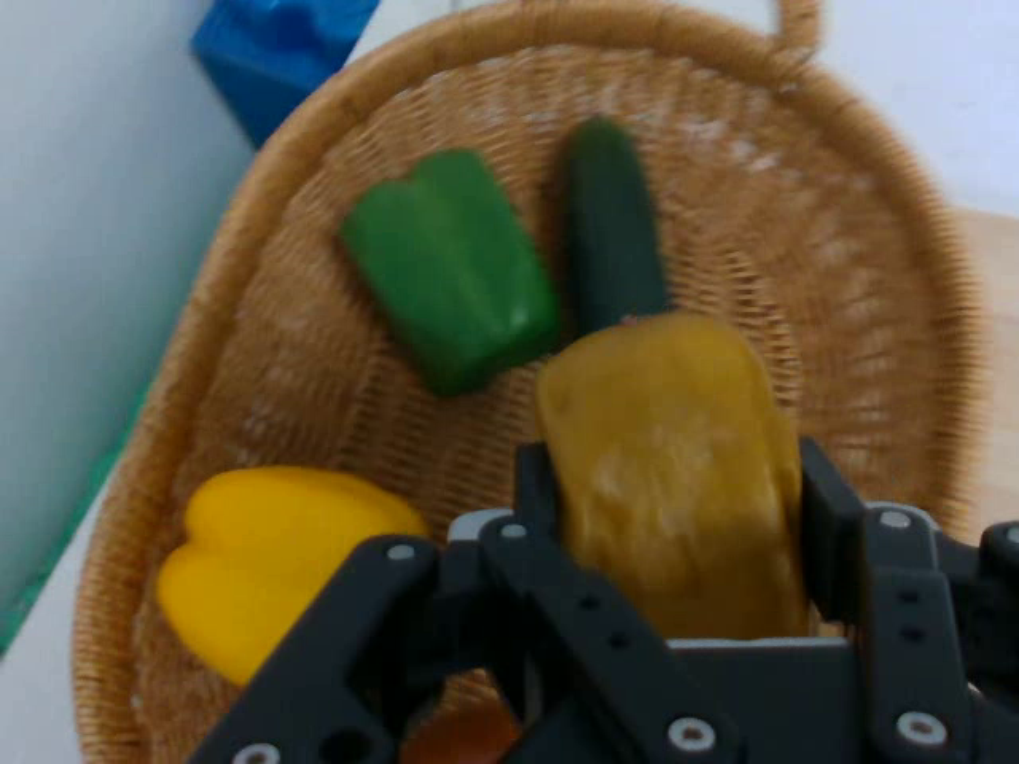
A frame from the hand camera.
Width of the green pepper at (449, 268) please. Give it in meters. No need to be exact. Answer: 0.06
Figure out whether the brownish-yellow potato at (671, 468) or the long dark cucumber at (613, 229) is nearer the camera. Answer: brownish-yellow potato
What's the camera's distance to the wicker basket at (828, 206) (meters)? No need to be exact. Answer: 0.36
